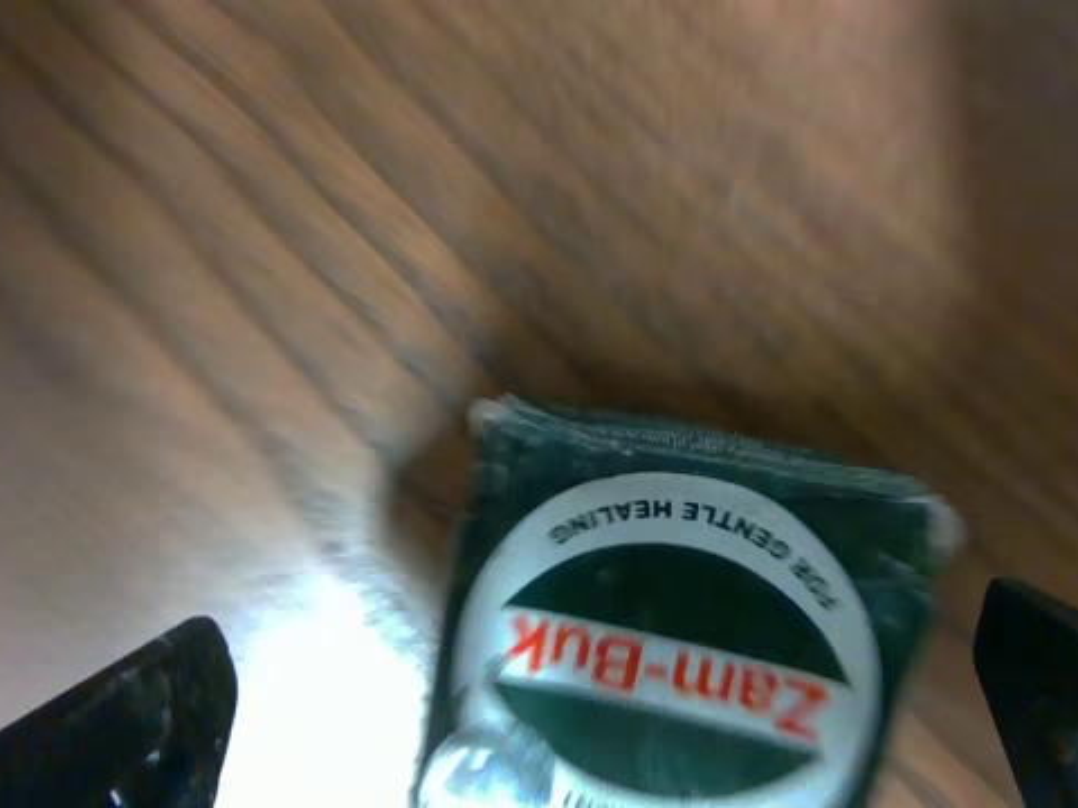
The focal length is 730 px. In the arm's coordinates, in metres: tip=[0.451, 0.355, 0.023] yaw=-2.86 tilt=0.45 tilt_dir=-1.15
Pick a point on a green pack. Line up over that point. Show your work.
Green pack: at (697, 568)
Going straight down, the gripper lands at: (584, 660)
Error right in the image: about 0.015 m
Error up in the image: about 0.013 m
Image right, in the arm's axes = (cos(yaw), sin(yaw)) = (cos(-2.86), sin(-2.86)) = (-0.961, -0.278)
Image up, in the arm's axes = (-sin(yaw), cos(yaw)) = (0.278, -0.961)
Move = error right * image right + error up * image up = 0.015 * (-0.961, -0.278) + 0.013 * (0.278, -0.961) = (-0.011, -0.017) m
New position = tip + move = (0.451, 0.355) + (-0.011, -0.017) = (0.440, 0.338) m
Length of the move = sqrt((-0.011)^2 + (-0.017)^2) = 0.02025 m
Lined up before the move (within 0.02 m)? 0.02025 >= 0.02, so no
